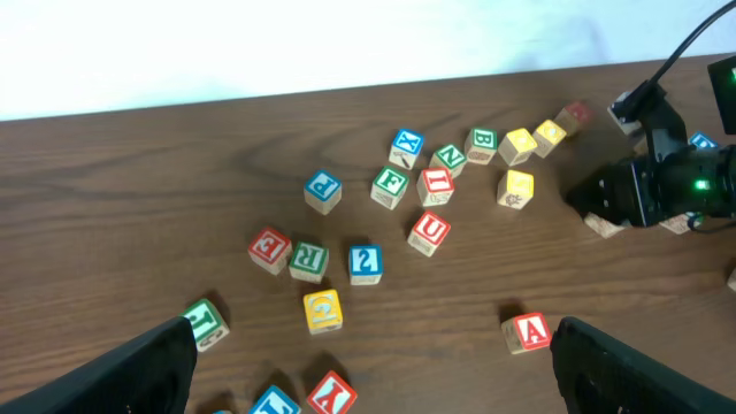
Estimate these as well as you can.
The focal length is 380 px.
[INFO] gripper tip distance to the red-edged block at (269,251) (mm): 272
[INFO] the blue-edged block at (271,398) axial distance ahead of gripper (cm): 12.5
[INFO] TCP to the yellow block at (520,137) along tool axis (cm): 36.9
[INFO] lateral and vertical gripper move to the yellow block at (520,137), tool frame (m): 0.179 right; 0.050 down
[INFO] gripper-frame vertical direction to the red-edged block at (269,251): down
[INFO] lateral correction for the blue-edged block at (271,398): left
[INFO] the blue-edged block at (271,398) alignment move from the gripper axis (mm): 77 left; 191 down
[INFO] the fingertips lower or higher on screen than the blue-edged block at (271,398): higher
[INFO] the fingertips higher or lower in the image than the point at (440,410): higher
